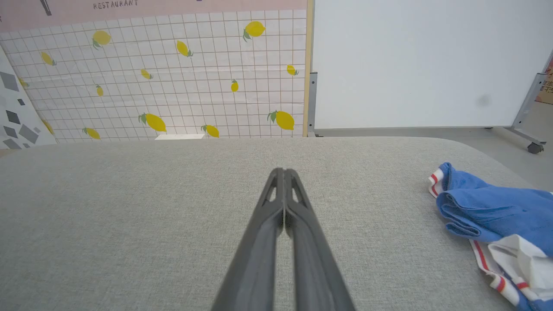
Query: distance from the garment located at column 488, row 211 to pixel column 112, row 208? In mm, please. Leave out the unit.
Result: 432
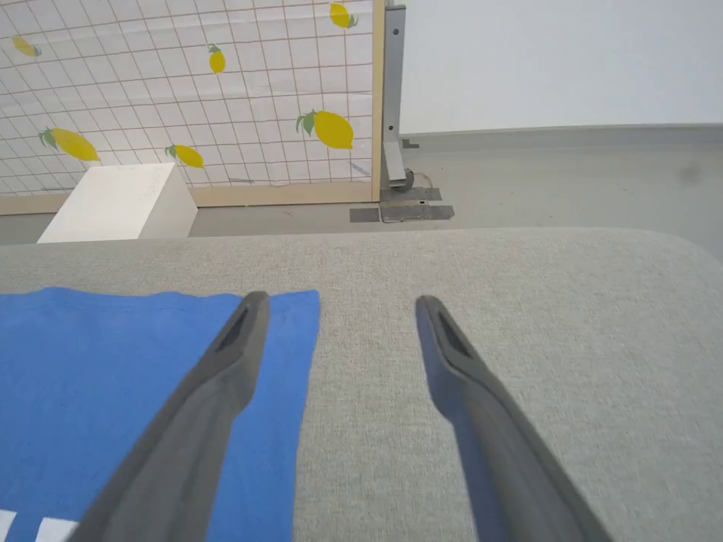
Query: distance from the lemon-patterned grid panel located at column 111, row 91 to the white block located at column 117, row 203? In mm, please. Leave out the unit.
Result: 211
